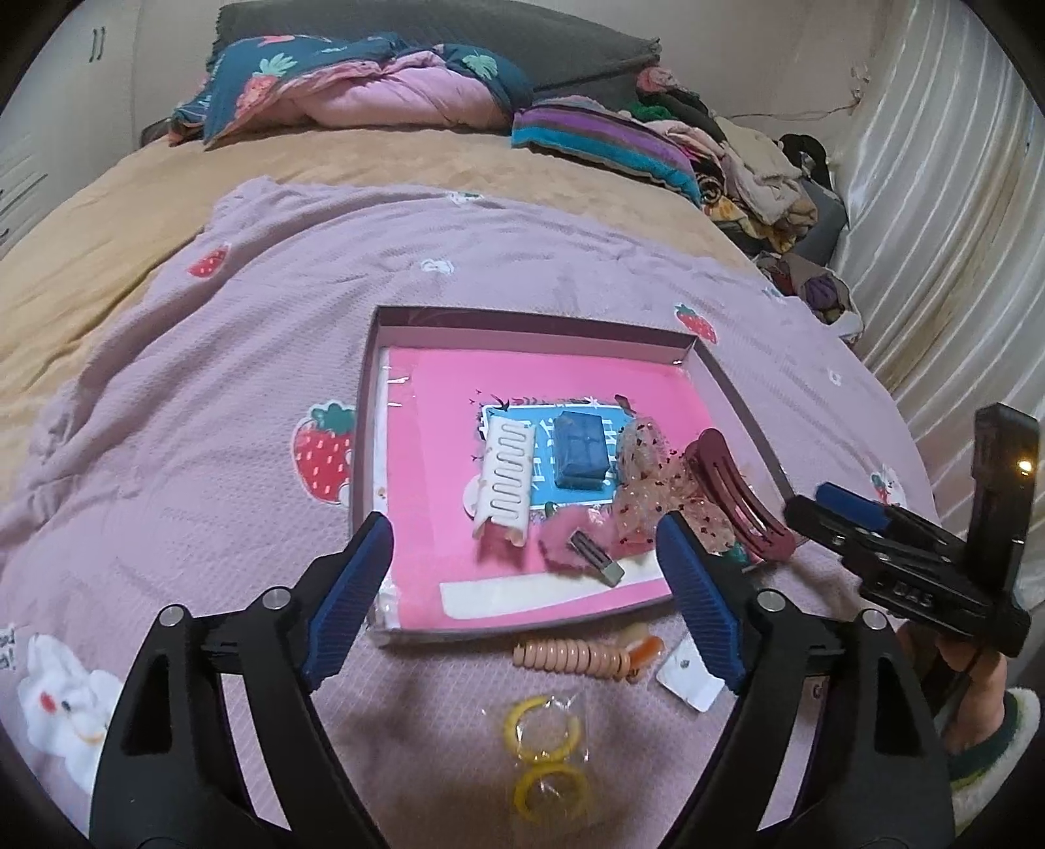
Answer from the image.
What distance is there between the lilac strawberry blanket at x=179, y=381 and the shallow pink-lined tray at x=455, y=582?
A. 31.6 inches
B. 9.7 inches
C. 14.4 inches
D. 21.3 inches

B. 9.7 inches

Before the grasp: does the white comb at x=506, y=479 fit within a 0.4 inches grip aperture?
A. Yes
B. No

B. No

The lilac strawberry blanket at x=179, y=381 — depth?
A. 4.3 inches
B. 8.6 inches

B. 8.6 inches

